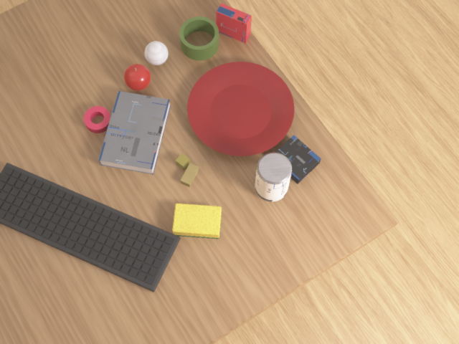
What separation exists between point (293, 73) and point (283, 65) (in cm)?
4.7

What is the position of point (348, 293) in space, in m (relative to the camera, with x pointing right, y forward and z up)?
(0.366, 2.125, -0.373)

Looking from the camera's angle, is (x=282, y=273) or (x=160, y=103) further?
(x=160, y=103)

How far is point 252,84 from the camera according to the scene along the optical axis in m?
1.658

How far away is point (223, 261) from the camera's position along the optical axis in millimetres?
1491

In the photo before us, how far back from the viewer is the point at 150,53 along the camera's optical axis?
1638 millimetres

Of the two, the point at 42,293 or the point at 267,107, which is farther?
the point at 267,107

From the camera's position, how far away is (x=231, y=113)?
1.628 meters

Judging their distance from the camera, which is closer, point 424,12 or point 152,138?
point 152,138

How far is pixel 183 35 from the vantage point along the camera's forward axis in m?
1.684

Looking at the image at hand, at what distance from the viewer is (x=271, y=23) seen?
2.516 meters

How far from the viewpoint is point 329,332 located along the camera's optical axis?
2078mm

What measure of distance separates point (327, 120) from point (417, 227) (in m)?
0.465

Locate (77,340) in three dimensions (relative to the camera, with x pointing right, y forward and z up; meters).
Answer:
(-0.313, 1.424, -0.345)

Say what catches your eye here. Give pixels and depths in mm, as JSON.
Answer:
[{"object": "book", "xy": [135, 132], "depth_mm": 1579}, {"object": "sponge", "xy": [196, 221], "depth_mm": 1495}]

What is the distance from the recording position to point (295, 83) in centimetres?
241.7

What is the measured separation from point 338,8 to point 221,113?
3.635 ft

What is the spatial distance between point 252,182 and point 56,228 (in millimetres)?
443
